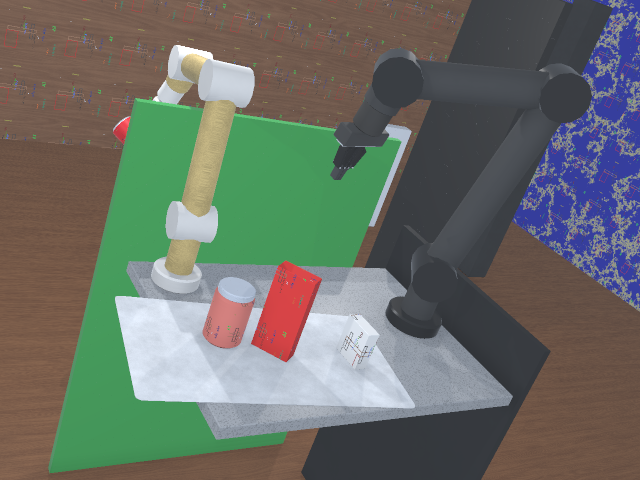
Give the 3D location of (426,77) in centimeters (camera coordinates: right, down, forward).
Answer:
(21.7, -33.2, 154.9)

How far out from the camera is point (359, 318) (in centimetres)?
159.7

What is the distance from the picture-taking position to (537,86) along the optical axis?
156.2 centimetres

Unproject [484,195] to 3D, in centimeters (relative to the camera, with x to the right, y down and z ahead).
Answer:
(36.3, -9.8, 167.2)

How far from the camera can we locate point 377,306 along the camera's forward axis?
1.872 metres

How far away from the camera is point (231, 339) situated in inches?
58.41

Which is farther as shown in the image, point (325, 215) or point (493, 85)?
point (325, 215)

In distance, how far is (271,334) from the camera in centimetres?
151.6

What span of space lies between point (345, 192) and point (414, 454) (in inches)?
28.22

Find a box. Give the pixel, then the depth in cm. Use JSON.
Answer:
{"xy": [286, 310], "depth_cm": 148.8}

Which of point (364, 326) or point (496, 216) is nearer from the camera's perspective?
point (364, 326)

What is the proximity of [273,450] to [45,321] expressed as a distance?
93.0 centimetres

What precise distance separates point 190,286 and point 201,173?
253mm

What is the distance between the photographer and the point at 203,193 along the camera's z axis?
1.552 m

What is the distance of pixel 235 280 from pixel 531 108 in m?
0.717

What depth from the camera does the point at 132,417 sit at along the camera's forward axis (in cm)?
212.0

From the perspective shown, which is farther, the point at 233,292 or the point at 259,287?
the point at 259,287

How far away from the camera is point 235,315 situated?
4.783ft
